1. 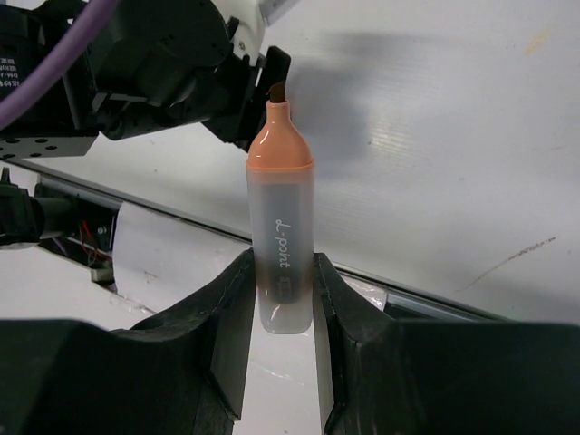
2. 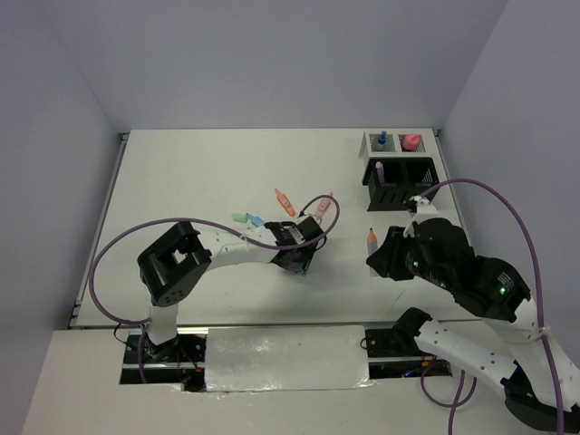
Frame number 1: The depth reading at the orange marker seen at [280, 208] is 4.8 inches.
